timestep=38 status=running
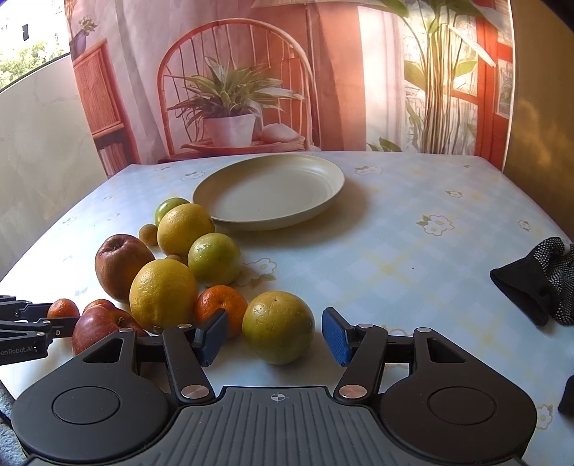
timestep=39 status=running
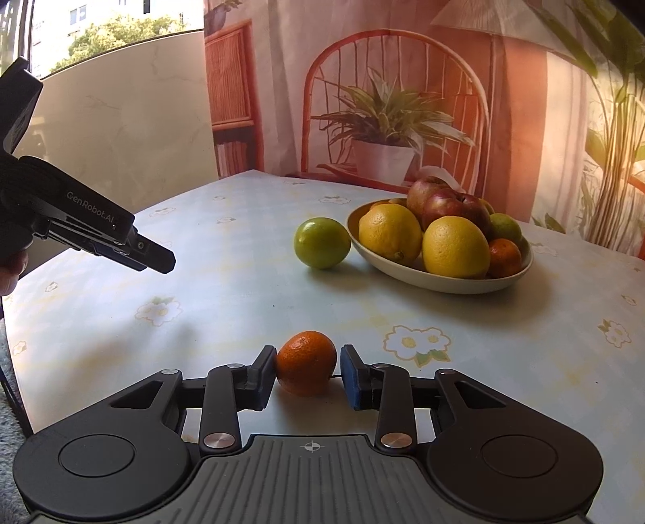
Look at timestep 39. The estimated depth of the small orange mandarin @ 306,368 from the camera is 0.124 m.
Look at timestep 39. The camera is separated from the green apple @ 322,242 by 0.249 m.
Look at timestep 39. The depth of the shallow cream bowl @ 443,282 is 0.204 m.
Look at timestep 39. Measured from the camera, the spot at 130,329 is 0.211 m away.
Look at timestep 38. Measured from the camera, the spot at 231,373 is 0.167 m away.
